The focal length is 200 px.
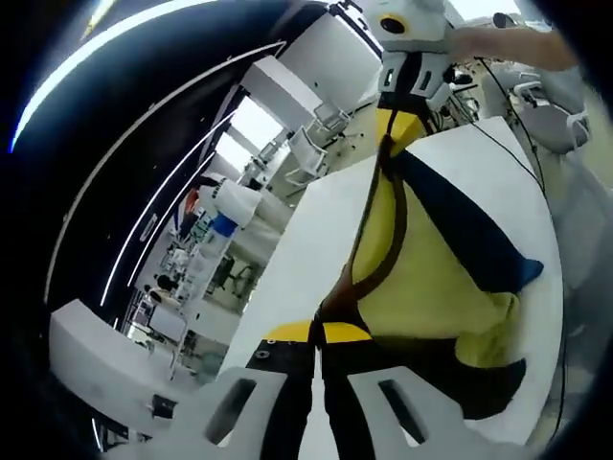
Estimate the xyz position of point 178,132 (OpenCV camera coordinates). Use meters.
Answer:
(-2.748, -1.989, 2.955)

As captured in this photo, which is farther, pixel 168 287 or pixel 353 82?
pixel 168 287

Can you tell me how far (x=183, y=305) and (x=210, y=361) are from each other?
3.134ft

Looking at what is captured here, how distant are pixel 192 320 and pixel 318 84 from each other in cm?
524.9

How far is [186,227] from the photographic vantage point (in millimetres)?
5017

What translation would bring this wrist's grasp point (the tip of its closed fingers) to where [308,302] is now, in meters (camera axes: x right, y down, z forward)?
(-0.025, 0.190, 0.549)

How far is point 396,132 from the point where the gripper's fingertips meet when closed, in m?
0.160

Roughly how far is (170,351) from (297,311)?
2.199 meters

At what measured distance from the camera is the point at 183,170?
200.71 inches

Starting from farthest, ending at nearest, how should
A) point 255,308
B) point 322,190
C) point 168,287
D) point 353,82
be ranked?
1. point 168,287
2. point 353,82
3. point 322,190
4. point 255,308

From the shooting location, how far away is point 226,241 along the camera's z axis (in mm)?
2260

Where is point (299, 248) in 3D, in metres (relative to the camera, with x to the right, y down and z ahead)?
(-0.081, 0.073, 0.933)

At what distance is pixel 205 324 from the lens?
182.4 centimetres

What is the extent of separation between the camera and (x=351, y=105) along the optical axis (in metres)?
4.256

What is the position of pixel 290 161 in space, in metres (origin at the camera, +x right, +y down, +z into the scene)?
(-0.399, -1.086, 2.932)

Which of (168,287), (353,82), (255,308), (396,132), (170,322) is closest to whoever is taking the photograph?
(396,132)

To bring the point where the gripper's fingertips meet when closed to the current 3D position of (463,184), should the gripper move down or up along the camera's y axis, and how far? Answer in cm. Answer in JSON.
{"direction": "up", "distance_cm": 19.4}

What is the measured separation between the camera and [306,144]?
236.3cm

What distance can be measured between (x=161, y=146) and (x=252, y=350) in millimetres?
3842

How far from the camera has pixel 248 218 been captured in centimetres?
214.3

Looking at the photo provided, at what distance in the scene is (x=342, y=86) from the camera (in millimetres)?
3842

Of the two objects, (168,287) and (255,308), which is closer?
(255,308)

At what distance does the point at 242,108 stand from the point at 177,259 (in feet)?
16.004

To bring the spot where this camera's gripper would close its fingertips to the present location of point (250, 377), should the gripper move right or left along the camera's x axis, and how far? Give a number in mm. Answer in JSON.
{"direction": "left", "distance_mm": 20}

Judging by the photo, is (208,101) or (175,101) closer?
(175,101)

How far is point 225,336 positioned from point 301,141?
250.3cm

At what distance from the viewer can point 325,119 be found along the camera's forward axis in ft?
10.751
